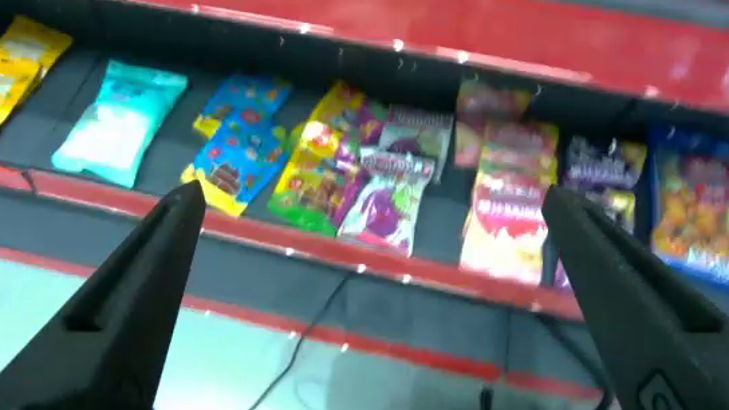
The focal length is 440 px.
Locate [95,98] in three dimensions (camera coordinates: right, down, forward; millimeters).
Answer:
(-434, -172, 699)

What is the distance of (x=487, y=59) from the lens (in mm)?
268

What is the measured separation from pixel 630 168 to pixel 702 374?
27.45 inches

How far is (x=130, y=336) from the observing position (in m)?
0.080

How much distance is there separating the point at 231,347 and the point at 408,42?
0.859m

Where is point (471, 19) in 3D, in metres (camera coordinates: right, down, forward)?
(0.060, -0.105, 0.259)

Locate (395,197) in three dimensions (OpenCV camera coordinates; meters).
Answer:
(0.043, -0.009, 0.621)

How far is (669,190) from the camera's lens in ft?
2.124

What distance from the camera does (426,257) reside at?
0.612 meters

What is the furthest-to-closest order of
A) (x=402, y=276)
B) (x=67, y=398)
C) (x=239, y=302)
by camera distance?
(x=239, y=302), (x=402, y=276), (x=67, y=398)

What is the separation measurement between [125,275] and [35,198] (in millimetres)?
1134

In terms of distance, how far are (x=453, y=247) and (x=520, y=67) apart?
383 mm

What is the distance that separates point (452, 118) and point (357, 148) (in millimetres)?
164

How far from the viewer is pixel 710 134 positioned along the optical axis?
27.37 inches

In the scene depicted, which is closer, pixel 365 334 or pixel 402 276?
pixel 402 276

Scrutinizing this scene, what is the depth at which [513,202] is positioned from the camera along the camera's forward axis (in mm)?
621

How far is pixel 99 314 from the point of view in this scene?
8.2cm

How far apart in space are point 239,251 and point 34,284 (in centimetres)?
49.4

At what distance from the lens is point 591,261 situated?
10.7 cm

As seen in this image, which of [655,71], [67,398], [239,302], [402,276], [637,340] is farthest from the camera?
[239,302]

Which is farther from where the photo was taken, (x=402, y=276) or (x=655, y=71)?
(x=402, y=276)

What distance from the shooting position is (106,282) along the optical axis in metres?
0.087

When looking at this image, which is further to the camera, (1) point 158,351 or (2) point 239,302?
(2) point 239,302
